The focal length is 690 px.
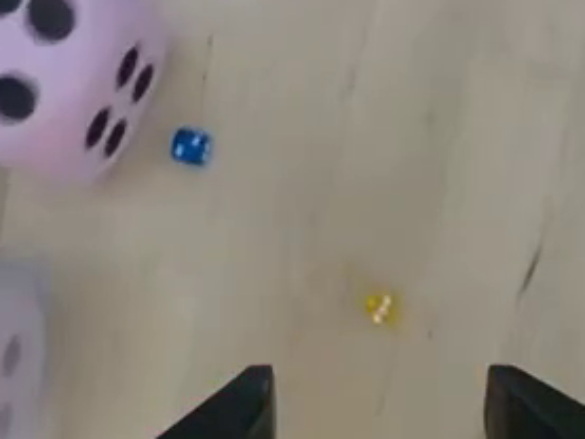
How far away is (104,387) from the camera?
0.319 meters

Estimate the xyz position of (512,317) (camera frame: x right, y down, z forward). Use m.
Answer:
(0.103, 0.046, 0.316)

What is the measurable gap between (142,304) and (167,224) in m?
0.039

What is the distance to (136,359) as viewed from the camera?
0.319 meters

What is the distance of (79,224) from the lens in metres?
0.318

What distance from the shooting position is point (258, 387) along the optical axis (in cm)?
9.7

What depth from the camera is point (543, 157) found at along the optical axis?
31.5 cm

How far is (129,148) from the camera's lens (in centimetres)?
31.7

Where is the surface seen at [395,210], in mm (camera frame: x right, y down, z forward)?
(48, -4, 316)

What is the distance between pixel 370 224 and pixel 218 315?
0.082 metres

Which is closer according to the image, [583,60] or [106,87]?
[106,87]

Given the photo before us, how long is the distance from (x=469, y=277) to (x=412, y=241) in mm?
32

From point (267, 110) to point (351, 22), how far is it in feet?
0.180

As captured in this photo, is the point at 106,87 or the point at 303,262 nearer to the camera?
the point at 106,87

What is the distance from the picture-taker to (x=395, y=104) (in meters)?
0.315

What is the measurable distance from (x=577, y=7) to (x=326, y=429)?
22.6cm

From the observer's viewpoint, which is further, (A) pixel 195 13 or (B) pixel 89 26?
(A) pixel 195 13

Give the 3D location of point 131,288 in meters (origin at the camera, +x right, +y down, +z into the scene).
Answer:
(-0.074, 0.032, 0.318)

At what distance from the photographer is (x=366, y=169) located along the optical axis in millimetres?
316

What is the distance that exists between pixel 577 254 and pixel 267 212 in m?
0.146

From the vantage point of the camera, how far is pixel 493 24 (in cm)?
31.4
